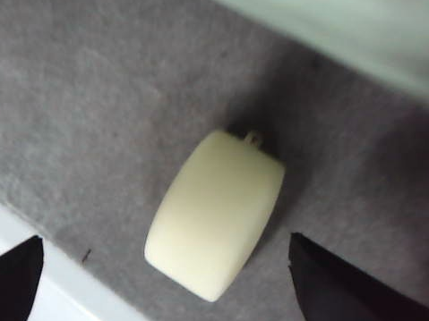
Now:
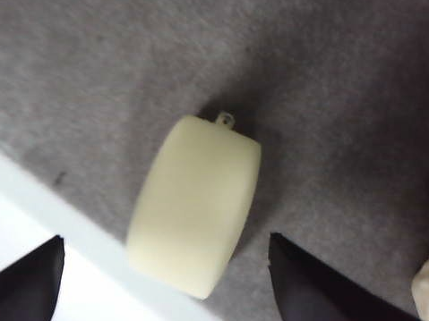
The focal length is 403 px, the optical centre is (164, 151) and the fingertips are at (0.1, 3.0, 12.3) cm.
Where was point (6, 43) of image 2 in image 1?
[38, 139]
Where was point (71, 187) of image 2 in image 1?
[96, 263]
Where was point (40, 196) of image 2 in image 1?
[69, 270]
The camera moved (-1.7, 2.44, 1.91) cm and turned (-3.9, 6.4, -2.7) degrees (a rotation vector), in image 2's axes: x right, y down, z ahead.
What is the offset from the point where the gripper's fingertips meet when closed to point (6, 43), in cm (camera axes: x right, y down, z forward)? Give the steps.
In image 1: (38, 139)
Lens distortion: small
Corrected for the turn = (38, 139) rotated by (3.9, -6.4, 2.7) degrees = (-13, 103)
Shift in y = 103 − 43 = 60 px
Pixels from centre = 103 − 151 = -48 px
Depth = (focal length × move down − pixels from centre × move ahead) ÷ shift = (403 × 2.44 − (-48) × 1.91) ÷ 60 = (983.32 − (-91.68)) ÷ 60 = 1075 ÷ 60 = 17.9 cm
Right of the camera = (x − centre x) × depth ÷ focal length = (6 − 164) × 17.9 ÷ 403 = -7.0 cm
Down from the camera = (y − centre y) × depth ÷ focal length = (43 − 151) × 17.9 ÷ 403 = -4.8 cm
Offset = (right, down, depth) − fingertips = (-7.0, -4.8, 17.9) − (0.1, 3.0, 12.3) = (-7.1, -7.8, 5.6) cm
Between the fingers? no
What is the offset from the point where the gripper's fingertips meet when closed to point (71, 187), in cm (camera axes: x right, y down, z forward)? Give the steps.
In image 1: (96, 263)
Lens distortion: small
Corrected for the turn = (96, 263) rotated by (3.9, -6.4, 2.7) degrees = (45, 232)
Shift in y = 232 − 187 = 45 px
Pixels from centre = 232 − 151 = 81 px
Depth = (focal length × move down − pixels from centre × move ahead) ÷ shift = (403 × 2.44 − 81 × 1.91) ÷ 45 = (983.32 − 154.71) ÷ 45 = 828.61 ÷ 45 = 18.4 cm
Right of the camera = (x − centre x) × depth ÷ focal length = (71 − 164) × 18.4 ÷ 403 = -4.2 cm
Down from the camera = (y − centre y) × depth ÷ focal length = (187 − 151) × 18.4 ÷ 403 = 1.6 cm
Offset = (right, down, depth) − fingertips = (-4.2, 1.6, 18.4) − (0.1, 3.0, 12.3) = (-4.3, -1.4, 6.1) cm
Between the fingers? no
